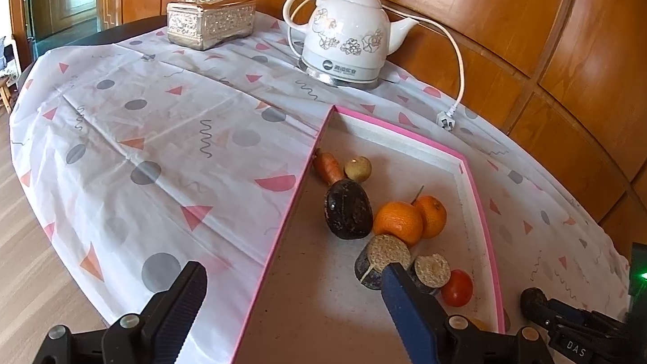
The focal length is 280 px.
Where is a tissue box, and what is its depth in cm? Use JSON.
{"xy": [201, 20], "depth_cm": 42.3}
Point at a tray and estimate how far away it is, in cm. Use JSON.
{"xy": [321, 342], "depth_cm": 15.6}
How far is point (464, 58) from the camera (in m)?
0.416
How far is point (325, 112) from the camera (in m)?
0.355
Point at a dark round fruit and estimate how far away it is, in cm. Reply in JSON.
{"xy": [348, 213], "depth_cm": 20.0}
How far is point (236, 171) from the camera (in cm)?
25.2
